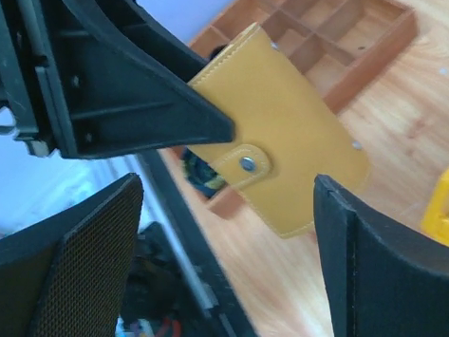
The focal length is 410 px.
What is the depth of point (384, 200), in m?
0.445
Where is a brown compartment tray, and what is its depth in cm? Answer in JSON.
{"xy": [341, 28], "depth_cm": 56.4}
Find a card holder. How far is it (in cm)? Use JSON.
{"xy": [293, 145], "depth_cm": 21.2}
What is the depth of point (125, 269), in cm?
12.6
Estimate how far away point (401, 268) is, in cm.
6.8
